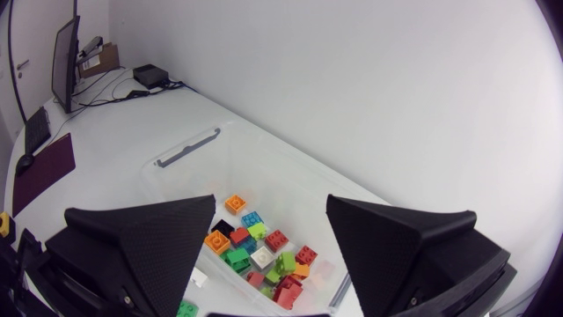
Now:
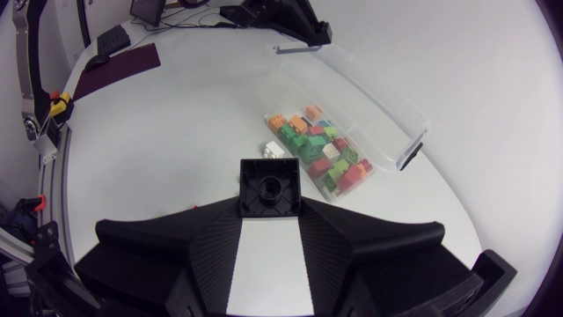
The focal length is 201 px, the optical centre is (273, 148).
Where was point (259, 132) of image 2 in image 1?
hidden
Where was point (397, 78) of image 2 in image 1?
[330, 121]
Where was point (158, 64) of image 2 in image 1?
[74, 166]
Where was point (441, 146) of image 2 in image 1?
[397, 181]
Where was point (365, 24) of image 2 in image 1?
[281, 63]
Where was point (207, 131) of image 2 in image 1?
hidden
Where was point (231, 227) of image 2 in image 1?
on the gripper
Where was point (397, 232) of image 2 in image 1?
on the gripper
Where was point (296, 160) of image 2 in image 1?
moved
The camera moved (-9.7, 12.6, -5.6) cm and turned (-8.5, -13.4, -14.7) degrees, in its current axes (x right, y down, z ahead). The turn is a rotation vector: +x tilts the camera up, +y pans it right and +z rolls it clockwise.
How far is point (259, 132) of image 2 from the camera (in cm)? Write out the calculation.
Same point in image 1: hidden, so can't triangulate
Depth by eye ≈ 42.4 cm
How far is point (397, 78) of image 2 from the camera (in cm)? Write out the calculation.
Same point in image 1: (330, 121)
Lens distortion: too large to triangulate
Depth by eye ≈ 50.5 cm
